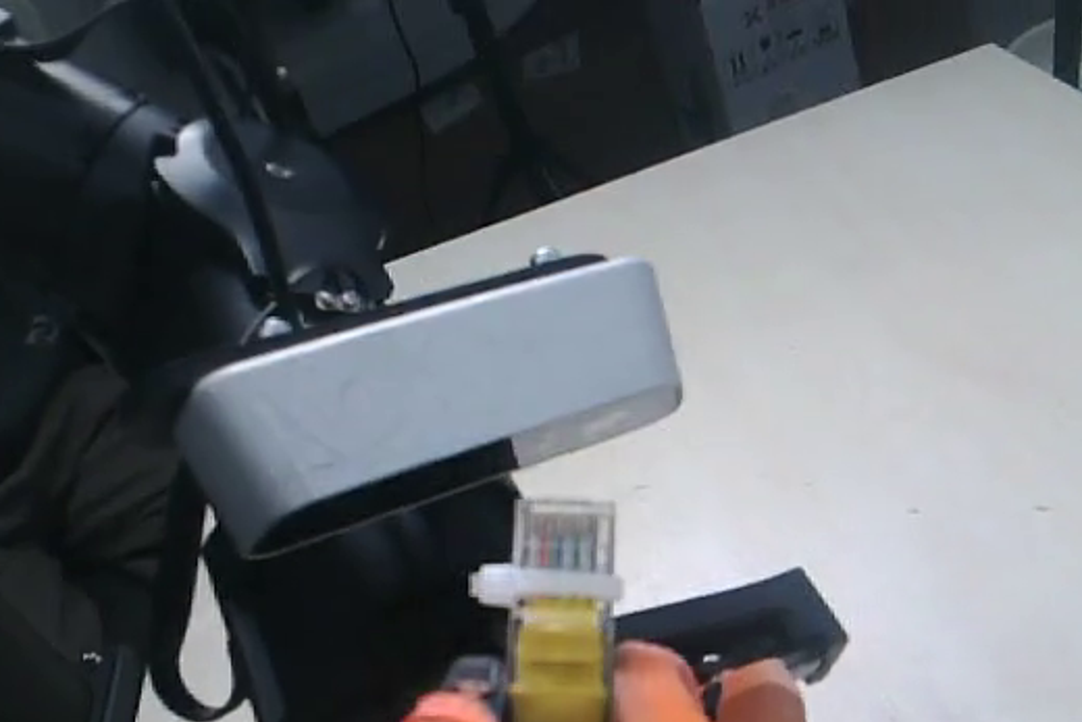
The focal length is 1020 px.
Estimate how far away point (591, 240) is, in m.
0.833
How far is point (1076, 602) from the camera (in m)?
0.441
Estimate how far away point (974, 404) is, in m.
0.551
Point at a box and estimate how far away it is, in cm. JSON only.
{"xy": [748, 63], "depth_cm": 164.8}
